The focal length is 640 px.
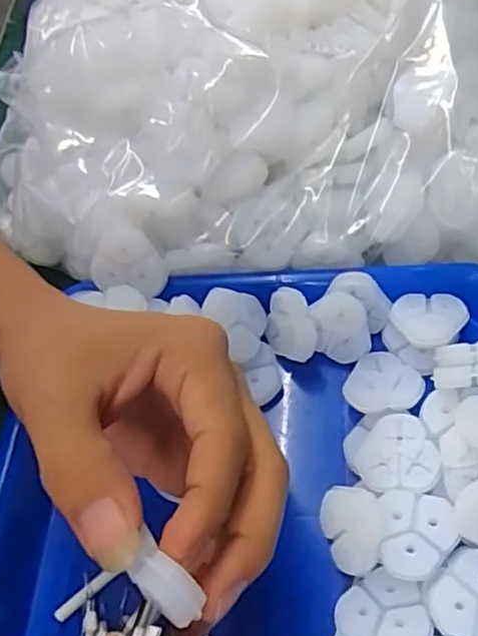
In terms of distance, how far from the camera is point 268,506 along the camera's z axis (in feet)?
0.69

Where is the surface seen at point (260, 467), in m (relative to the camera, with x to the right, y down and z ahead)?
(0.008, 0.051, 0.217)

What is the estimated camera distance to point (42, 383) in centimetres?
22.0

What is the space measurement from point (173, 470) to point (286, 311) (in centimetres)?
10.6

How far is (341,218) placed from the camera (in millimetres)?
330

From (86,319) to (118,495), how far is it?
0.08 m

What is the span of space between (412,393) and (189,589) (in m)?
0.15

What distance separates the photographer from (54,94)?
36.4cm

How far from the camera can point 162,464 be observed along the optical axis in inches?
9.53

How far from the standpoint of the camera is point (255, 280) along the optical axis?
0.33 meters

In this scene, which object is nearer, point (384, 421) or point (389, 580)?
point (389, 580)

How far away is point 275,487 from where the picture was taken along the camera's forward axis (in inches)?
8.44

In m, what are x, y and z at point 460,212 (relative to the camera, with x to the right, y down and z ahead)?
(0.109, -0.052, 0.303)

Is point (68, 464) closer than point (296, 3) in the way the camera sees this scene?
Yes

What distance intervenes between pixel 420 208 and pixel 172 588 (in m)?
0.21

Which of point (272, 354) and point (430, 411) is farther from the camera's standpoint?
point (272, 354)

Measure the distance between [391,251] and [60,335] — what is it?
0.18 m

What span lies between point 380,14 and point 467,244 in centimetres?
13.2

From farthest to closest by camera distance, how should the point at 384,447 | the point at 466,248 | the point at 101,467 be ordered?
1. the point at 466,248
2. the point at 384,447
3. the point at 101,467

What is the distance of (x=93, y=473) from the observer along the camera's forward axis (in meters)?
0.19

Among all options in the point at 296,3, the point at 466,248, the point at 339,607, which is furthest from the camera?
the point at 296,3

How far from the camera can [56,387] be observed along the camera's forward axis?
8.58 inches

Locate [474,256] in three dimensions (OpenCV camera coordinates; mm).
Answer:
(122, -32, 320)
